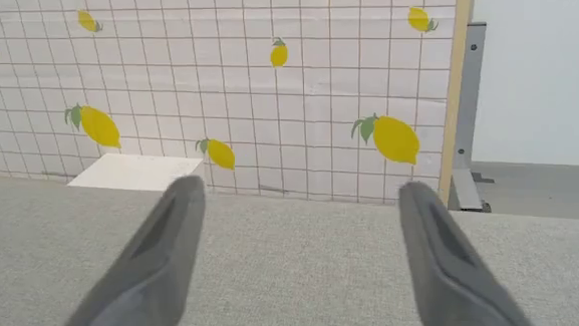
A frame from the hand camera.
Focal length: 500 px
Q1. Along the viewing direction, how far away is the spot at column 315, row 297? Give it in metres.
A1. I'd say 0.297 m.

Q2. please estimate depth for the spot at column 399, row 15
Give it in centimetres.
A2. I'd estimate 77.4 cm.

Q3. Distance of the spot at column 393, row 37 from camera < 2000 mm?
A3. Yes

